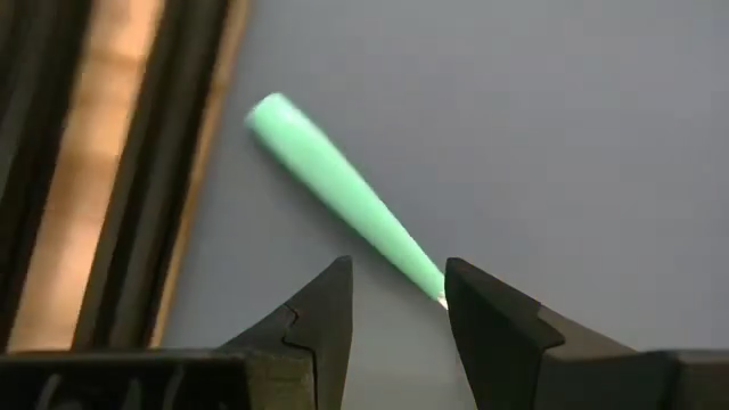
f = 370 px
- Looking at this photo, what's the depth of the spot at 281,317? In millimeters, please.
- roughly 68 mm
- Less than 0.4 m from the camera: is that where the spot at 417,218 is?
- yes
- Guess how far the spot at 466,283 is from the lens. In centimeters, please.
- roughly 8.7 cm
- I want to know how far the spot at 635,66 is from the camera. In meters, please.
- roughly 0.181 m
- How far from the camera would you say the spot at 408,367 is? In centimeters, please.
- roughly 16.9 cm
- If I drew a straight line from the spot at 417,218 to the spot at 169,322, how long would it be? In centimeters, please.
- roughly 12.0 cm
